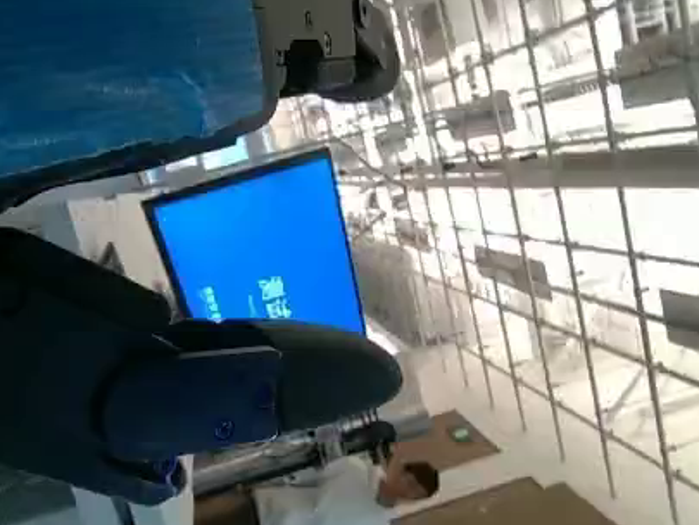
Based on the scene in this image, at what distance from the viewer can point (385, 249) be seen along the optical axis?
535.0cm

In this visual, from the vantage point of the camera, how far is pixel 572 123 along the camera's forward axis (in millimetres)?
3616

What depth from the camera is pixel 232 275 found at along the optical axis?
1.207 meters

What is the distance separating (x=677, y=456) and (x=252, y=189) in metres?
3.141

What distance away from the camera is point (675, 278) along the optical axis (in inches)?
127.75

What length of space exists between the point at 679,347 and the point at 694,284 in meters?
0.365

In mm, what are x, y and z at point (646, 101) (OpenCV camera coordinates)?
(1293, -705, 3096)

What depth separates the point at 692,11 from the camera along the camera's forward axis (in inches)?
108.01

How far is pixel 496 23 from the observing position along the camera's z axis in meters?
3.964

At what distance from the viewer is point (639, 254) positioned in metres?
3.421

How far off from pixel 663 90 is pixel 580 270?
119.4 cm

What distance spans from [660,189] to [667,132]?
0.253 meters

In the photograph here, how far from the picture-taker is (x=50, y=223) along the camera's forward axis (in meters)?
0.927

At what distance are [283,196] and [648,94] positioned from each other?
2422mm

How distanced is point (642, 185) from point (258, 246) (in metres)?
2.539

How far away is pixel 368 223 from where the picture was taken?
534.3 centimetres

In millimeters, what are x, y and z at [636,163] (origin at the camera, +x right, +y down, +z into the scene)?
(1307, -453, 3234)

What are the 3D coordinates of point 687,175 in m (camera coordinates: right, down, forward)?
(1.408, -0.363, 2.963)
